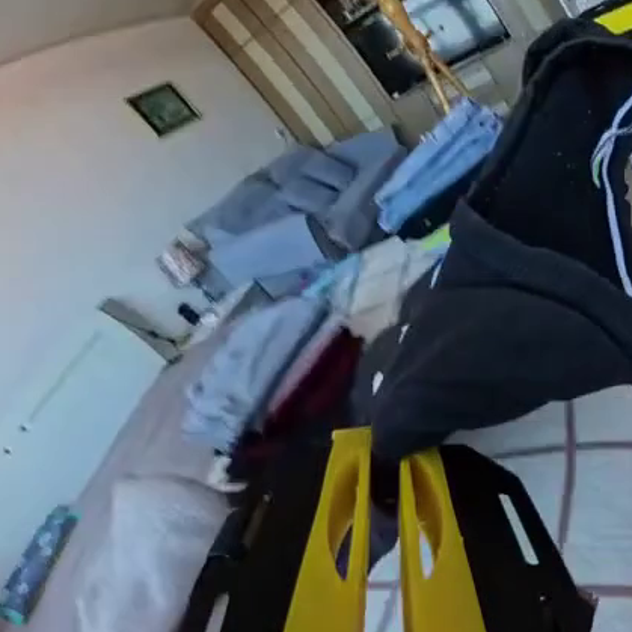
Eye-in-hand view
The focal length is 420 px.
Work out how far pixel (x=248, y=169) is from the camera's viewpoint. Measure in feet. About 14 feet.
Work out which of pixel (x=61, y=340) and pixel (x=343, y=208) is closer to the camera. Closer: pixel (x=61, y=340)
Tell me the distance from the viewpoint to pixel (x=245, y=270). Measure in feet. 10 feet.
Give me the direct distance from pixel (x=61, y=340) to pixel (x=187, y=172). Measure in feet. Roughly 6 feet in a straight line.
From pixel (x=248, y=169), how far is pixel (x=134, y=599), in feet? About 14 feet, straight-line.
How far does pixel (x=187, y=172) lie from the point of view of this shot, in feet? It's 12 feet away.
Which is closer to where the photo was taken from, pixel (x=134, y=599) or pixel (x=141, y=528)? Pixel (x=134, y=599) is closer.
